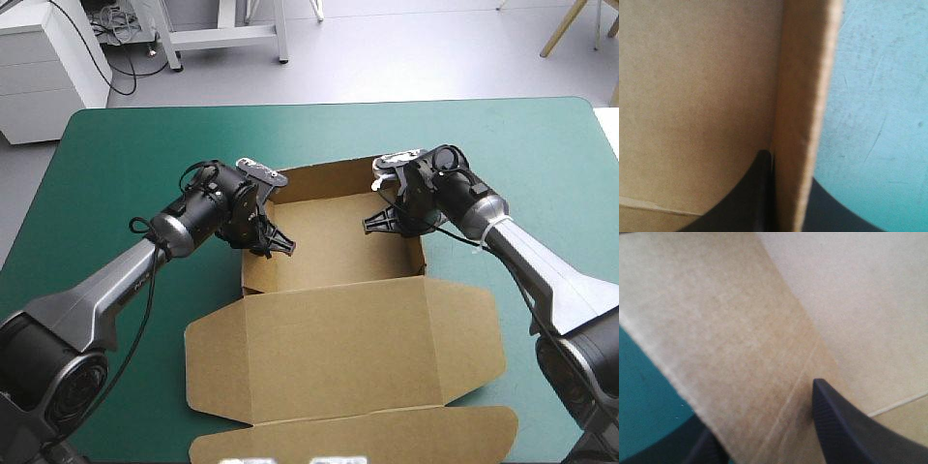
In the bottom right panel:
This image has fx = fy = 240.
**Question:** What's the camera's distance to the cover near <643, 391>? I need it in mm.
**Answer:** 230 mm

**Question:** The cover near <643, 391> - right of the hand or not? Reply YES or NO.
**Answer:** NO

